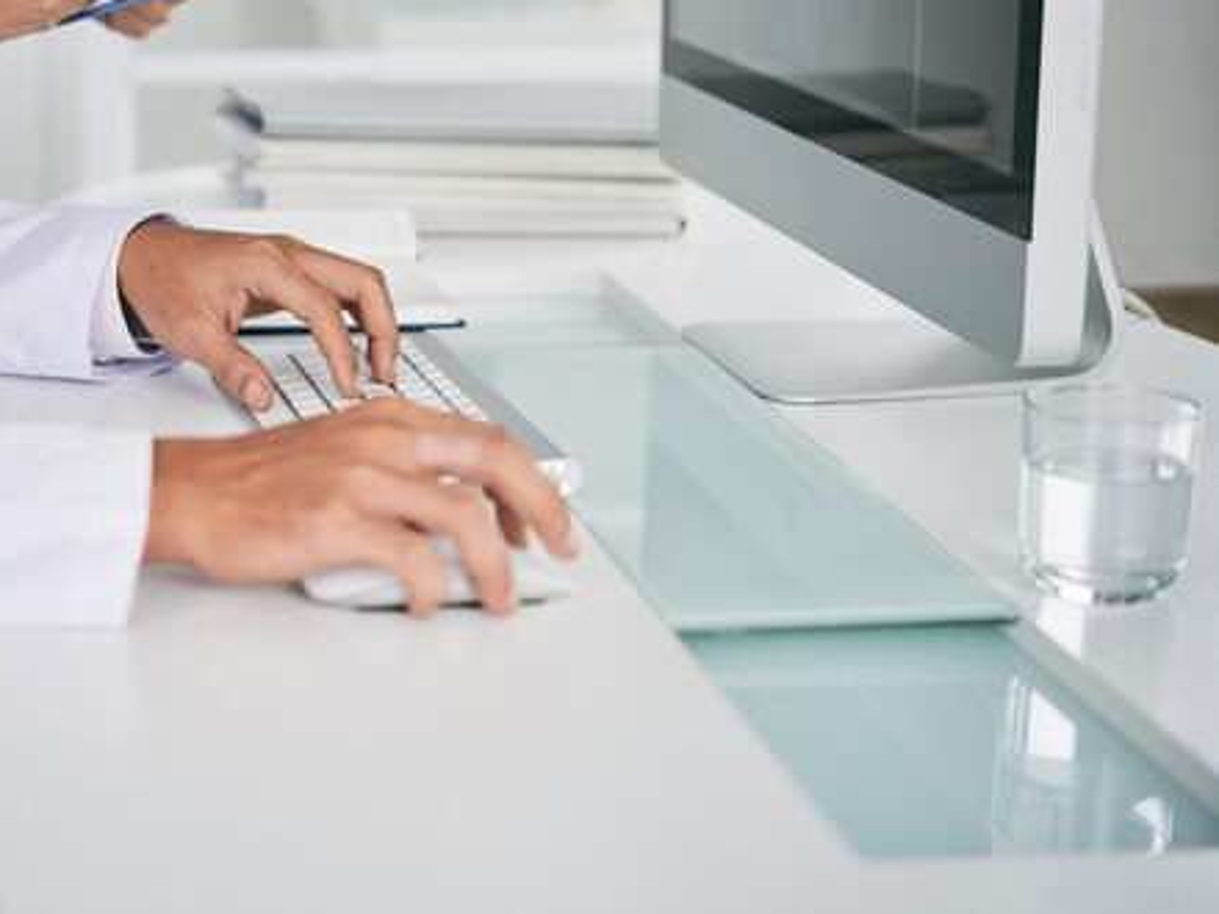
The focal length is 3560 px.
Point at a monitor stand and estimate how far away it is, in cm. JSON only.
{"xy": [899, 350], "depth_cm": 178.3}
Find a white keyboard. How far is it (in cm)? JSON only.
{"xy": [411, 383], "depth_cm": 163.9}
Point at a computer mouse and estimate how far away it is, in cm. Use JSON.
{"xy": [461, 591], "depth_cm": 138.1}
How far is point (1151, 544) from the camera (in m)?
1.43
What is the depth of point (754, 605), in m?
1.43
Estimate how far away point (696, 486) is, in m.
1.57
